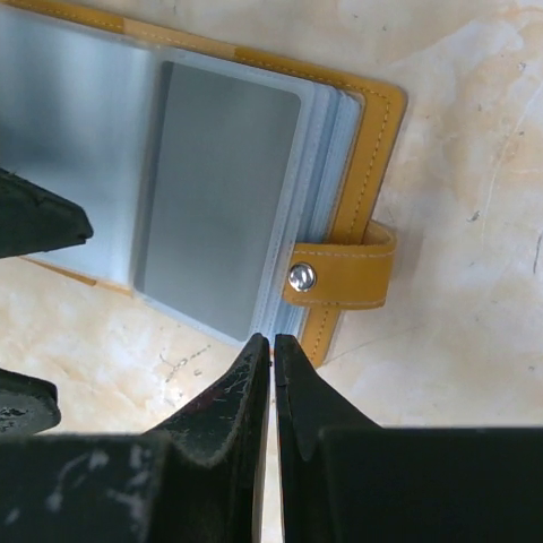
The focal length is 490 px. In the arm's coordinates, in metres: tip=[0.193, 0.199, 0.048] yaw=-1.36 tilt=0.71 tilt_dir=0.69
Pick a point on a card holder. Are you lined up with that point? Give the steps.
Card holder: at (214, 144)
Spot straight below the gripper: (305, 313)
Error right in the picture ≈ -0.034 m
Error up in the picture ≈ 0.058 m
Picture right, in the arm's axes = (cos(yaw), sin(yaw)) = (cos(-1.36), sin(-1.36)) = (0.209, -0.978)
Picture up, in the arm's axes = (-sin(yaw), cos(yaw)) = (0.978, 0.209)
Move = error right · picture right + error up · picture up = -0.034 · (0.209, -0.978) + 0.058 · (0.978, 0.209) = (0.050, 0.045) m
Goal = tip + move = (0.193, 0.199) + (0.050, 0.045) = (0.243, 0.244) m
Distance to move = √(0.050² + 0.045²) = 0.067 m
Lined up (within 0.02 m)? 0.067 ≥ 0.02, so no
